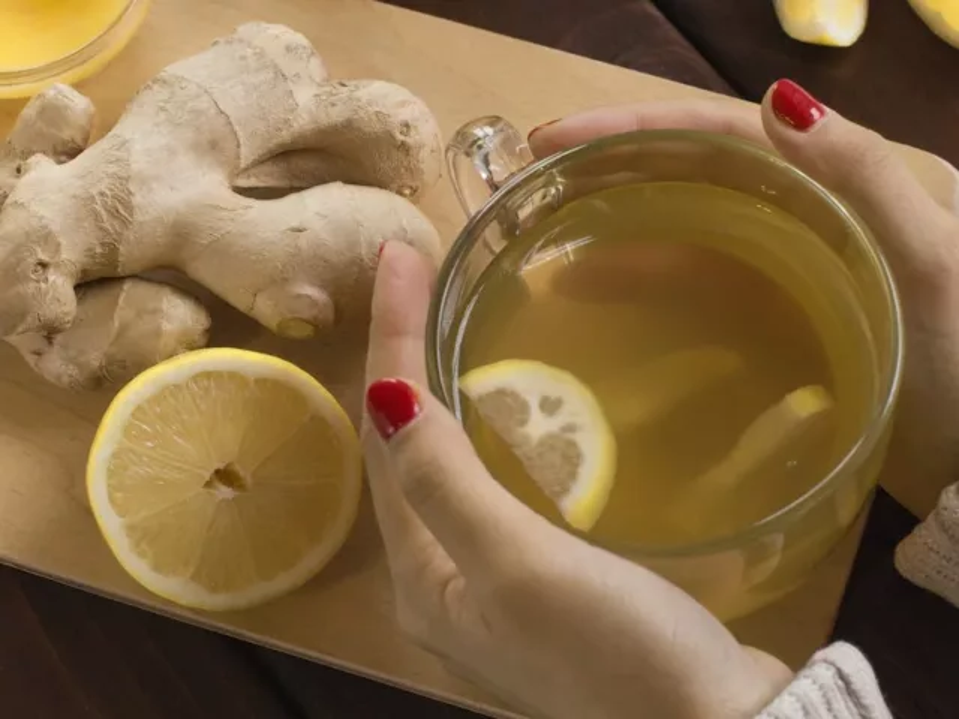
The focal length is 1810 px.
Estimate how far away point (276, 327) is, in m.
0.450
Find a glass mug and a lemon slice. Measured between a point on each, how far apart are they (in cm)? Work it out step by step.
Glass mug: pixel (715, 162), depth ≈ 41.9 cm
Lemon slice: pixel (225, 478), depth ≈ 43.5 cm
Gap across the image ≈ 13.7 cm
Depth gap = 43.5 - 41.9 = 1.6 cm
Straight-line distance = √(gap across the image² + depth gap²) = √(13.7² + 1.6²) = 13.8 cm
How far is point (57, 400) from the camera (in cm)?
45.9
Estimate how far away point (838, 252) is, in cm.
40.9
